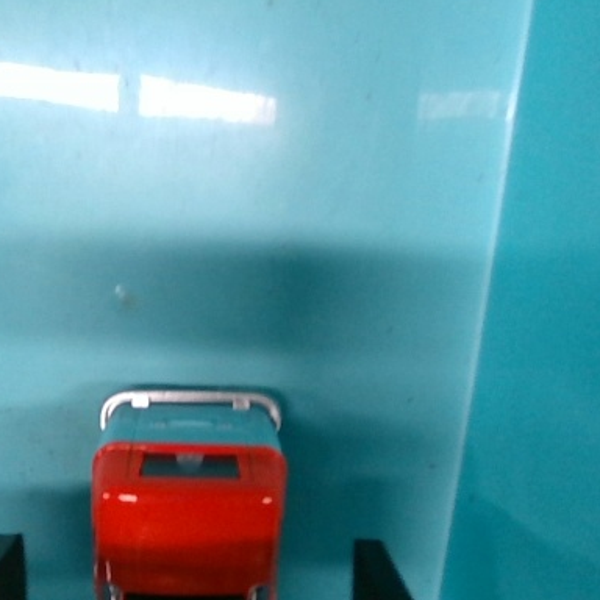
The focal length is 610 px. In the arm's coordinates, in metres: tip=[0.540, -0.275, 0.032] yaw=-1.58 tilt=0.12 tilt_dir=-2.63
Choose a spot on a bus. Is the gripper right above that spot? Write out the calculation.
Bus: at (188, 564)
Going straight down, the gripper lands at: (193, 558)
Error right in the image ~ -0.001 m
Error up in the image ~ 0.015 m
Image right, in the arm's axes = (cos(yaw), sin(yaw)) = (cos(-1.58), sin(-1.58)) = (-0.009, -1.000)
Image up, in the arm's axes = (-sin(yaw), cos(yaw)) = (1.000, -0.009)
Move = error right * image right + error up * image up = -0.001 * (-0.009, -1.000) + 0.015 * (1.000, -0.009) = (0.015, 0.001) m
Target = tip + move = (0.540, -0.275) + (0.015, 0.001) = (0.555, -0.274) m
Length of the move = sqrt(0.015**2 + 0.001**2) = 0.015 m
Lined up (within 0.02 m)? 0.015 < 0.02, so yes
